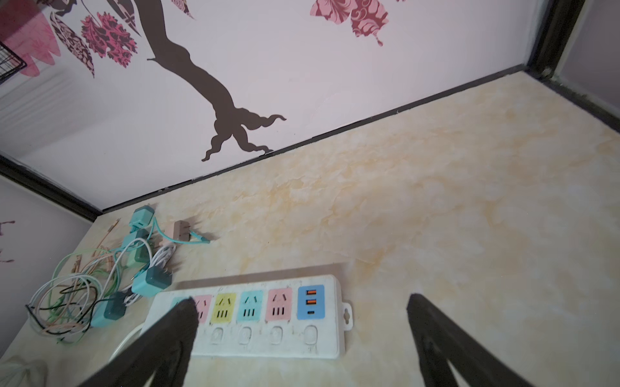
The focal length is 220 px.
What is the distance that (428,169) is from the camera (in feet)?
1.095

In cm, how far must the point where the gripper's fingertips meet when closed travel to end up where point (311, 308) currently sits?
18.0

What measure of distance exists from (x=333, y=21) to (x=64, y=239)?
913 millimetres

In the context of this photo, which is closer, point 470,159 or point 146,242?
point 470,159

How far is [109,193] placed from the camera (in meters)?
0.669

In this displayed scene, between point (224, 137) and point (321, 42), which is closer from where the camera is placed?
point (321, 42)

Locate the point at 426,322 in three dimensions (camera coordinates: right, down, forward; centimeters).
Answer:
(4.7, 4.9, 8.2)

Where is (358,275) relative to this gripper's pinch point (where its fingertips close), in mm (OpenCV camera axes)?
(76, 62, 188)

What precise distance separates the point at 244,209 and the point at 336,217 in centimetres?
19.5

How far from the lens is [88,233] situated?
2.085 feet

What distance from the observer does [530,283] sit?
215 millimetres

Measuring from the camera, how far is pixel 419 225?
0.949ft

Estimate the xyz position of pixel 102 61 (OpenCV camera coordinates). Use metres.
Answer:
(-0.381, -0.221, 0.418)

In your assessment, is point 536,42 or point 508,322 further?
point 536,42

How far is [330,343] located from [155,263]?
35.5 cm

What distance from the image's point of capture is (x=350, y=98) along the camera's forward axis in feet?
1.545

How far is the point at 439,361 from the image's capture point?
0.079 m

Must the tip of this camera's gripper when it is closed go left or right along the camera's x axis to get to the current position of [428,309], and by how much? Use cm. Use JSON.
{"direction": "right", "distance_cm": 4.9}

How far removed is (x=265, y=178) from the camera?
474 mm

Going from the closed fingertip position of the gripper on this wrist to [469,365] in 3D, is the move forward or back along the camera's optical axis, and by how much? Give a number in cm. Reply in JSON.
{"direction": "back", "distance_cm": 3.2}

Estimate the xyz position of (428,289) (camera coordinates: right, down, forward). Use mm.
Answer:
(144, 111, 245)

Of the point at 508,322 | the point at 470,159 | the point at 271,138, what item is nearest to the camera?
the point at 508,322

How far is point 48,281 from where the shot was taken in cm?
59.7

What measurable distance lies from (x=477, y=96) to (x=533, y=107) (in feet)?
0.251

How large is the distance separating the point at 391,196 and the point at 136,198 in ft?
2.429

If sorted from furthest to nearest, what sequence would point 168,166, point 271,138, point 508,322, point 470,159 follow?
point 168,166, point 271,138, point 470,159, point 508,322

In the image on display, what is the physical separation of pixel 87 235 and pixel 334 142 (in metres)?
0.740
